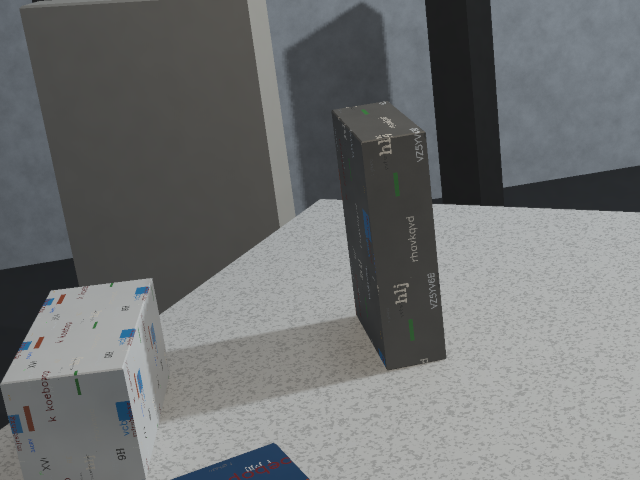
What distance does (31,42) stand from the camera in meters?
1.889

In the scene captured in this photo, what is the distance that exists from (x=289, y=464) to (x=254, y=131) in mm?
1220

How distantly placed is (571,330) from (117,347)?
1.016 ft

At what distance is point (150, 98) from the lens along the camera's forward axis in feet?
5.952

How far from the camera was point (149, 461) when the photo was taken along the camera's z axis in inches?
25.15

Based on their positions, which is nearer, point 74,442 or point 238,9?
point 74,442

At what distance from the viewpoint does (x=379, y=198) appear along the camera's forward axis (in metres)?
0.673

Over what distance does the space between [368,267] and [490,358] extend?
0.330 ft

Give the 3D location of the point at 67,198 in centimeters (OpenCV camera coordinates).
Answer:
(-46.5, -7.6, 198.5)

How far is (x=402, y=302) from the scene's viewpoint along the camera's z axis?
699 millimetres

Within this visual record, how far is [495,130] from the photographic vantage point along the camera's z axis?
288.3cm

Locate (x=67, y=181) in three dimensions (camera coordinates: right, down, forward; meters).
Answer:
(-0.461, -0.107, 1.970)

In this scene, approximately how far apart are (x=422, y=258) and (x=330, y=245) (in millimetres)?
265

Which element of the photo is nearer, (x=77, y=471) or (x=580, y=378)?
(x=77, y=471)

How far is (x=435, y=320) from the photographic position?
0.708 metres

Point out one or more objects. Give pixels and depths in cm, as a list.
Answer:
- box (89, 384): 60.1 cm

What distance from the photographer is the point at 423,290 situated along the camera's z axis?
699mm

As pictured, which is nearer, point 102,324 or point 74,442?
point 74,442
